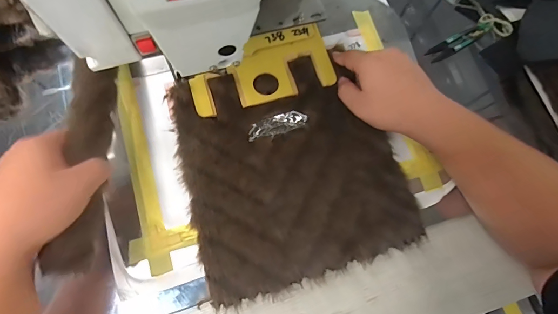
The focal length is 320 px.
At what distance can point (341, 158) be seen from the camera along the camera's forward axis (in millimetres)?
377

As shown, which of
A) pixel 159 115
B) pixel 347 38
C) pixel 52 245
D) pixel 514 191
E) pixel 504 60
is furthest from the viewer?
pixel 504 60

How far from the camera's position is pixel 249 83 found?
1.328 feet

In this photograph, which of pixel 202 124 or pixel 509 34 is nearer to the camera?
pixel 202 124

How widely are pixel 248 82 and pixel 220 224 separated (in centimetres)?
17.7

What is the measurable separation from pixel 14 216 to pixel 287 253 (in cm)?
23.9

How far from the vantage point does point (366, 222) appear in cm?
36.5

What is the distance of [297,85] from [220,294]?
10.24 inches

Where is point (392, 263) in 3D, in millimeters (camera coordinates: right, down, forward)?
(137, 128, 385)

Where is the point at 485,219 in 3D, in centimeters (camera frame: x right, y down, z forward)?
(24.1, 7.3, 36.9)

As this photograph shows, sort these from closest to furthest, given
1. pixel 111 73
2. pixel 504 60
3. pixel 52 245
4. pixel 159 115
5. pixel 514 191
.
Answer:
pixel 52 245, pixel 514 191, pixel 111 73, pixel 159 115, pixel 504 60

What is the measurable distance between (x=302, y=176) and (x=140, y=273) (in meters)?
0.205

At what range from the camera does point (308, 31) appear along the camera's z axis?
1.400 feet

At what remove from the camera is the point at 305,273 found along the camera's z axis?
1.143ft

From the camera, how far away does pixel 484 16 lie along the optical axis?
464mm

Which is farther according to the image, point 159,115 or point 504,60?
point 504,60

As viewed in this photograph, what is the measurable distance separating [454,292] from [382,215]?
5.30 inches

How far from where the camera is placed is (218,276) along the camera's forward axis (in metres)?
0.336

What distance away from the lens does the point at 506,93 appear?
52.0 centimetres

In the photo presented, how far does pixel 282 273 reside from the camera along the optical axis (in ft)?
1.132

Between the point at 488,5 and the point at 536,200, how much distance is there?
0.366 metres

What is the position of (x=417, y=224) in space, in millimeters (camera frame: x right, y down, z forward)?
(159, 77, 366)

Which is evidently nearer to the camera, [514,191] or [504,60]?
[514,191]
